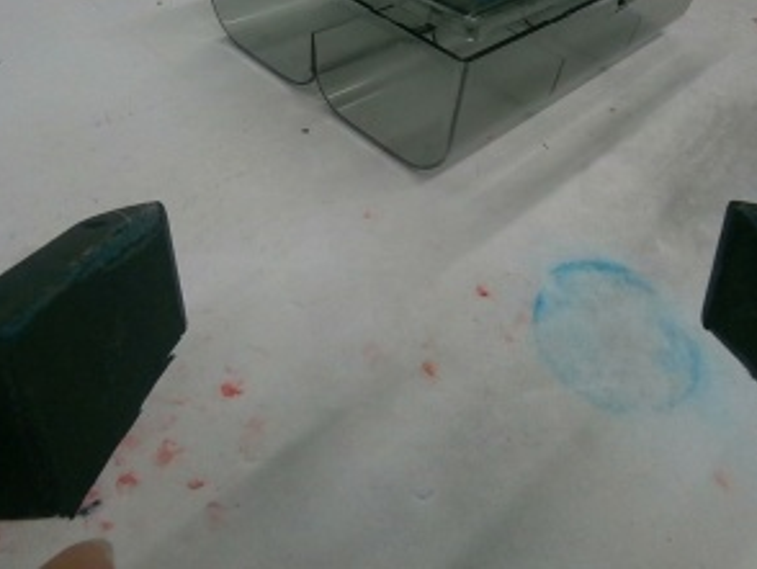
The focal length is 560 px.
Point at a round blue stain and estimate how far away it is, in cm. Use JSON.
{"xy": [616, 348], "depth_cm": 14.8}
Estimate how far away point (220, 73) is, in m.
0.21
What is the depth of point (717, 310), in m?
0.09
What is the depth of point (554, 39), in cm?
18.4
